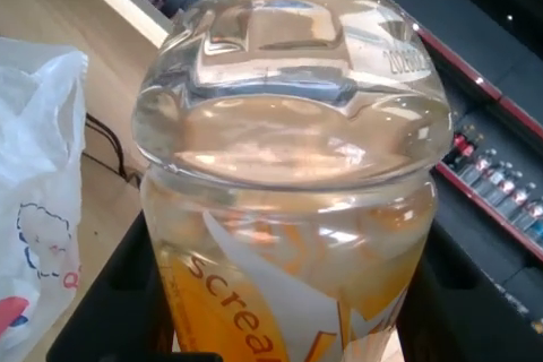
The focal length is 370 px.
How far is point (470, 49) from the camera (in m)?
1.654
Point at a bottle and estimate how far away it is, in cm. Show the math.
Position in the image: (509, 205)
Edge pixels: (501, 214), (532, 183)
Size in pixels = √((532 - 501)² + (214 - 183)²) = 44 px
Real size ≈ 19.4 cm
Depth = focal length × real size / size in pixels = 370 × 19.4 / 44 = 163.1 cm
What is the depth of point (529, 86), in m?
1.632
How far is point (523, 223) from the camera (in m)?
1.658
